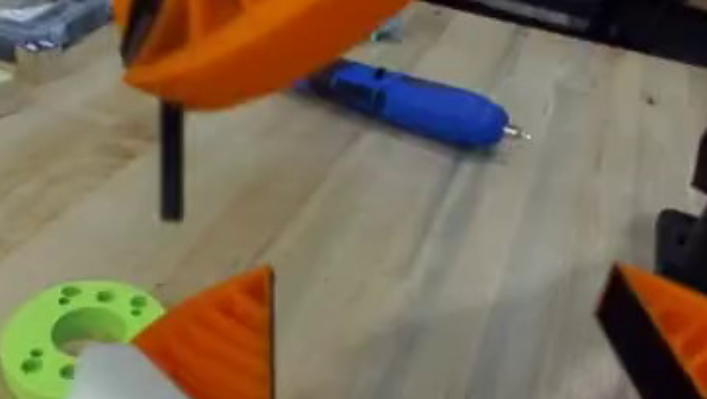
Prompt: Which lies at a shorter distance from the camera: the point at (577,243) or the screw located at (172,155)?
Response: the screw located at (172,155)

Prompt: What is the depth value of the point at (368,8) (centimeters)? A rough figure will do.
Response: 11 cm

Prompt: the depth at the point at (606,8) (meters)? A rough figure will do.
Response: 1.59 m

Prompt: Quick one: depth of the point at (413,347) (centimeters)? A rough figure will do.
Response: 41 cm

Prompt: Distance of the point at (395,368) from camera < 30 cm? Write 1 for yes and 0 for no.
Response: 0

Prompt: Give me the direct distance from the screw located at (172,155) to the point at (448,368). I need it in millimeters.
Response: 299 mm

